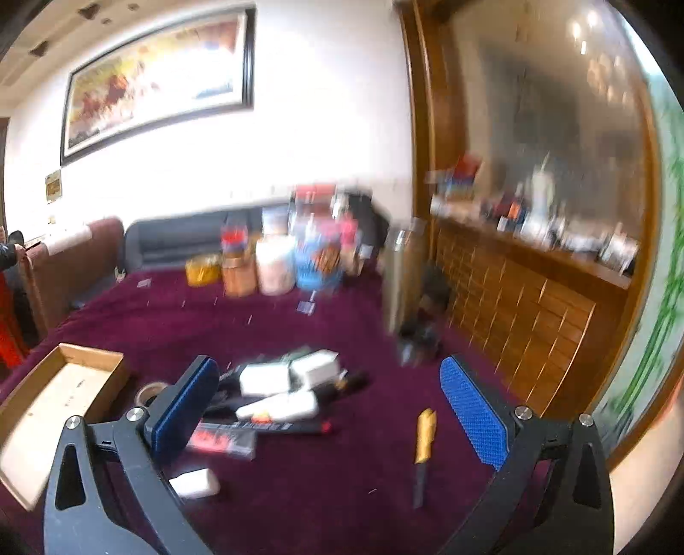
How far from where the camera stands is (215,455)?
21.0cm

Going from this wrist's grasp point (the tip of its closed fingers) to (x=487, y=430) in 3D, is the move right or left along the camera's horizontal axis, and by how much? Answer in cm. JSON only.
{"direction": "right", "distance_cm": 4.9}

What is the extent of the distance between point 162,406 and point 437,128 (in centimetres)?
158.7

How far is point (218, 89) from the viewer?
4.453ft

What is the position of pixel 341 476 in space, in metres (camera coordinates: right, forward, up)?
(0.013, 0.196, -0.184)

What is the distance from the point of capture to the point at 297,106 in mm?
1499

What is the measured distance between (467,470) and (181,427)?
0.846 ft

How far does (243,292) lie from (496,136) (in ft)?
4.542

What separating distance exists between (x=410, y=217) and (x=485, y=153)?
32.73 inches

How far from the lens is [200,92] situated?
1335 millimetres

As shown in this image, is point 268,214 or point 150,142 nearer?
point 268,214

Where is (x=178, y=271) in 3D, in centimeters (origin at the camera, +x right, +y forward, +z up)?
(-47.5, 74.0, 2.8)

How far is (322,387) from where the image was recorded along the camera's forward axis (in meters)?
0.292

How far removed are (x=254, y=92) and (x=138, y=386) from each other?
1842mm

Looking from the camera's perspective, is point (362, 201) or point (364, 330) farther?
point (362, 201)

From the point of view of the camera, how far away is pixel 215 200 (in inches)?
64.86

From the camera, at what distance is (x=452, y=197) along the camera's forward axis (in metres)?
1.125

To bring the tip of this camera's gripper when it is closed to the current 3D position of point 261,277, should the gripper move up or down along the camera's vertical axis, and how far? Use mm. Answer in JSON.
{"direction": "up", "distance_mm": 43}

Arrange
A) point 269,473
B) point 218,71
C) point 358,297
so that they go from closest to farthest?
point 269,473 < point 358,297 < point 218,71

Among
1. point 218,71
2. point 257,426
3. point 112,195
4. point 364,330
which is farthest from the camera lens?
point 112,195

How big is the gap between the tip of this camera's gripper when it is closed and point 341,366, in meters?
0.241

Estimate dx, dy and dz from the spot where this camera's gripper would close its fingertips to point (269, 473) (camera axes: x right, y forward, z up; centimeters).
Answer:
(-5.7, 6.8, -14.8)

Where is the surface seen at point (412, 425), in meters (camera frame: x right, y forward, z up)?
(0.093, 0.249, -0.161)

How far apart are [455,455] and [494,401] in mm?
208

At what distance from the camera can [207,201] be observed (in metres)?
1.639

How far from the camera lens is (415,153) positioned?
4.833ft

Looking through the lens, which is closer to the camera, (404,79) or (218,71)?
(218,71)
